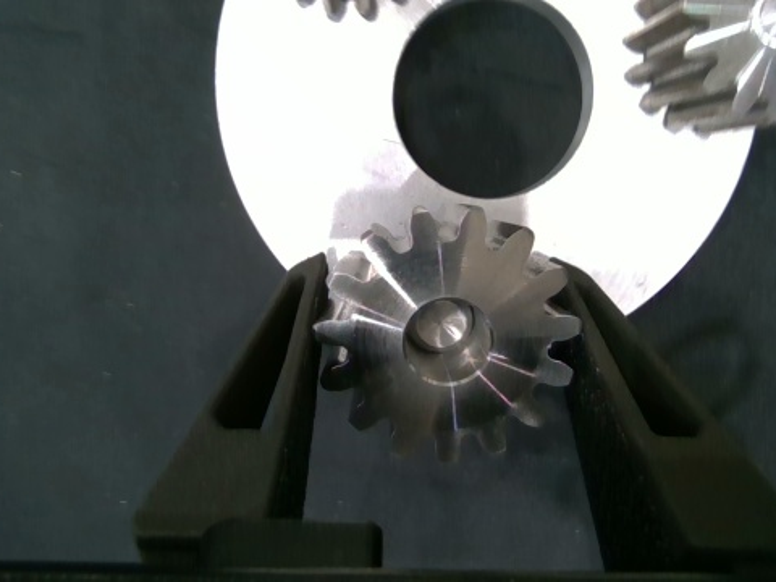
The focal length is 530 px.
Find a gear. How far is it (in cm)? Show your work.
Location: (443, 325)
Edges: (319, 338), (579, 329)
Size in pixels = sqrt((579 - 319)^2 + (338 - 329)^2) = 260 px
Actual size ≈ 4.8 cm
Distance from the camera = focal length * actual size / size in pixels = 530 * 4.8 / 260 = 9.8 cm
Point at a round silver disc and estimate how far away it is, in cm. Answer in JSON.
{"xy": [623, 212], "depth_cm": 13.8}
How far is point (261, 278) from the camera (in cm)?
14.6
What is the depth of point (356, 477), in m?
0.160
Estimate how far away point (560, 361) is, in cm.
10.8
